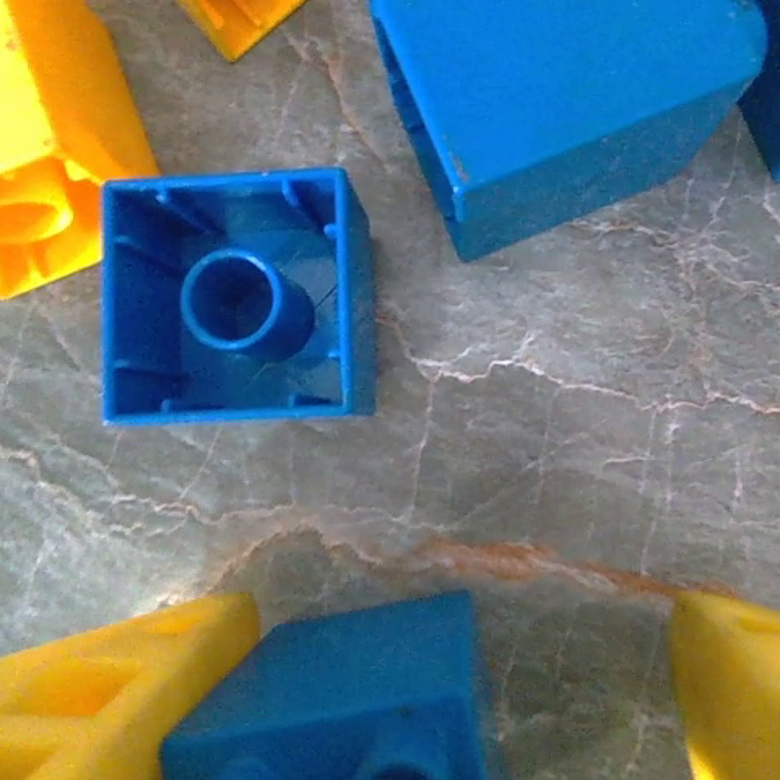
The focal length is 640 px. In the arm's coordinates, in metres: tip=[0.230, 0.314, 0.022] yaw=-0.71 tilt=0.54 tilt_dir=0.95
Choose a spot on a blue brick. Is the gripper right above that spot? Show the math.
Blue brick: at (335, 691)
Where the gripper would land: (465, 623)
Gap right in the image: about -0.013 m
Gap up in the image: about 0.000 m
Image right, in the arm's axes = (cos(yaw), sin(yaw)) = (cos(-0.71), sin(-0.71)) = (0.758, -0.652)
Image up, in the arm's axes = (-sin(yaw), cos(yaw)) = (0.652, 0.758)
Move = gap right * image right + gap up * image up = -0.013 * (0.758, -0.652) + 0.000 * (0.652, 0.758) = (-0.010, 0.008) m
Target = tip + move = (0.230, 0.314) + (-0.010, 0.008) = (0.220, 0.322) m
Length of the move = sqrt((-0.010)^2 + 0.008^2) = 0.013 m
Lined up (within 0.02 m)? 0.013 < 0.02, so yes
